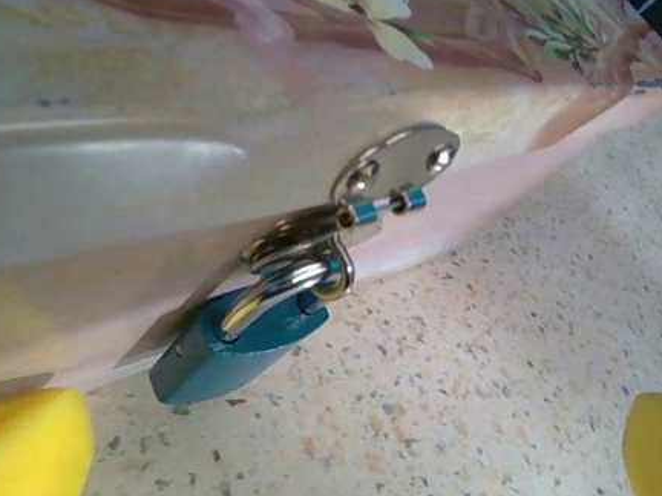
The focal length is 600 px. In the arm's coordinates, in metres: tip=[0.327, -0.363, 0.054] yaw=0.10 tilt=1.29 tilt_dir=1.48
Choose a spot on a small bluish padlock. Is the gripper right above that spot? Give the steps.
Small bluish padlock: pixel (206, 365)
Where the gripper would land: (243, 493)
Gap right in the image ≈ -0.021 m
Gap up in the image ≈ 0.009 m
Image right, in the arm's axes = (cos(yaw), sin(yaw)) = (cos(0.10), sin(0.10)) = (0.995, 0.100)
Image up, in the arm's axes = (-sin(yaw), cos(yaw)) = (-0.100, 0.995)
Move = gap right × image right + gap up × image up = -0.021 × (0.995, 0.100) + 0.009 × (-0.100, 0.995) = (-0.022, 0.007) m
Goal = tip + move = (0.327, -0.363) + (-0.022, 0.007) = (0.305, -0.356) m
Distance to move = √((-0.022)² + 0.007²) = 0.023 m
Lined up (within 0.02 m)? 0.023 ≥ 0.02, so no
